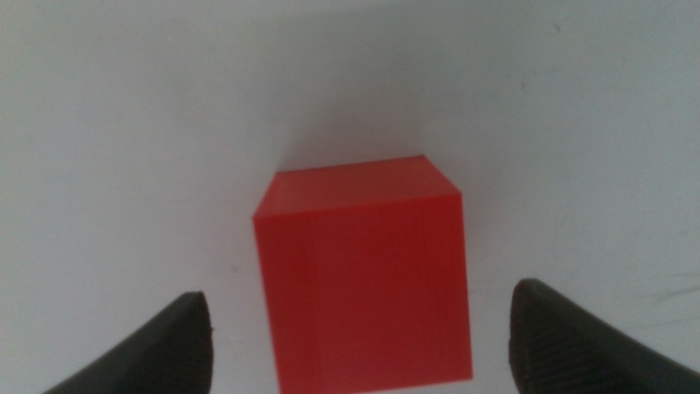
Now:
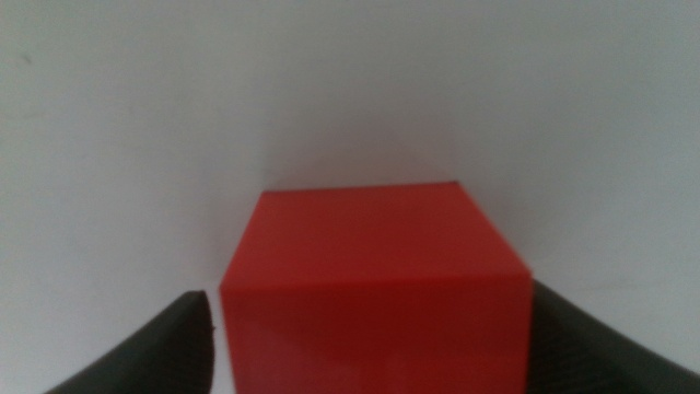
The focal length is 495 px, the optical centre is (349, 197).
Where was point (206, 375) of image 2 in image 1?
on the gripper
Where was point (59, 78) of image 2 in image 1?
[573, 33]
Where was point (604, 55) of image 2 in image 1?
out of view
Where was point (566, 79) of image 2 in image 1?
out of view
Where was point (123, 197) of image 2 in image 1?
[606, 124]
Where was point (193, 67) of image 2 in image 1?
[668, 18]
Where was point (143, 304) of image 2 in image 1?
[608, 214]
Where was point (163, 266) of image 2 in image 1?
[628, 180]
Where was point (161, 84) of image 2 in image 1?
[645, 33]
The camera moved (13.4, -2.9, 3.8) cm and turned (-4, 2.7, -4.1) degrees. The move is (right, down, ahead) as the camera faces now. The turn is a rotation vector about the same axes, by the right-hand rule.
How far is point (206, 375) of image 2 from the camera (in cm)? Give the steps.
In image 1: it moves with the camera, so can't triangulate
Depth ≈ 11.2 cm
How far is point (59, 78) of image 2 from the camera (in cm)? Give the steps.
In image 1: (573, 33)
Lens distortion: small
Corrected for the turn = (573, 33) rotated by (4, -2.7, 4.1) degrees = (563, 13)
Disparity in x = 563 - 59 = 504 px
Pixels from centre = 563 - 349 = 214 px
Depth = (focal length · move right - pixels from centre · move ahead) / disparity = (495 · 13.4 - 214 · 3.8) / 504 = (6633 - 813.2) / 504 = 5819.8 / 504 = 11.5 cm
